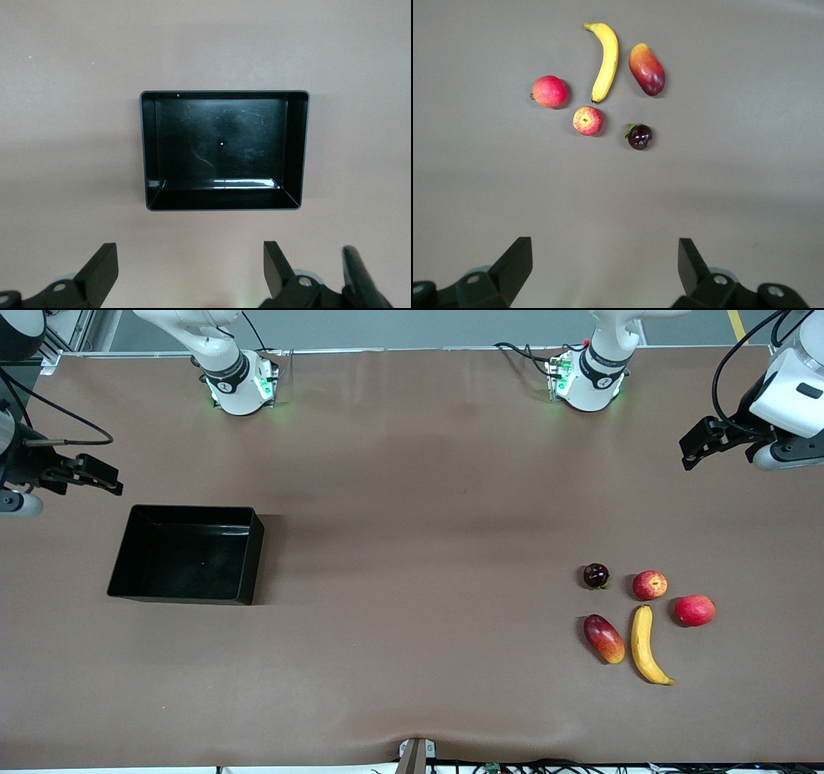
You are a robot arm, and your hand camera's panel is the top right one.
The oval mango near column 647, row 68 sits 22 in from the camera.
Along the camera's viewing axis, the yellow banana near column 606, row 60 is 23 in out.
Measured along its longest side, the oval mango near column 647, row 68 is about 5 in.
